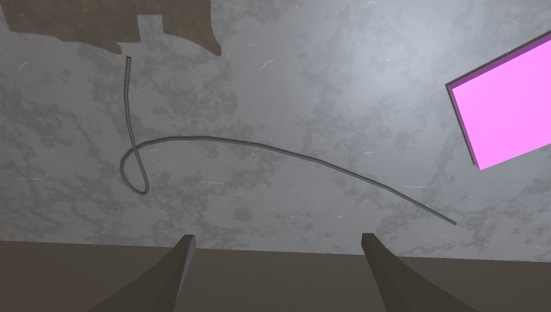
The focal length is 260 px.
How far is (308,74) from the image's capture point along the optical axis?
245mm

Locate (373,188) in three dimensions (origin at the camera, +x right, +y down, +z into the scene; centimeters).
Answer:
(11.6, 3.9, 31.4)

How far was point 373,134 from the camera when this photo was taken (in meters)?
0.27

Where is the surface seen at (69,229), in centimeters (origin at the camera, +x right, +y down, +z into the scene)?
(-30.8, 11.0, 39.4)

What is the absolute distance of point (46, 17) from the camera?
23.3cm

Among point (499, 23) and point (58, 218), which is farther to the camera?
point (58, 218)

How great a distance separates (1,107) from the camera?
0.29 m

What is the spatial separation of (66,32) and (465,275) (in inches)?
81.15

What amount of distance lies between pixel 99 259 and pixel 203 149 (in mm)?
1923

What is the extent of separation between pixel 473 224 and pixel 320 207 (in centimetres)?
19.4

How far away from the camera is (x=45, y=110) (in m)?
0.28

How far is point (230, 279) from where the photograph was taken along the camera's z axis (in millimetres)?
1766

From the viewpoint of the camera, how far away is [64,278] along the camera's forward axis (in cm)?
190.3

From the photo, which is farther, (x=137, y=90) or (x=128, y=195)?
(x=128, y=195)

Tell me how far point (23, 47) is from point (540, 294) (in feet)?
8.27

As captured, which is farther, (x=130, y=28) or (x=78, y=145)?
(x=78, y=145)

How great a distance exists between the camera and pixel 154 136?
294mm
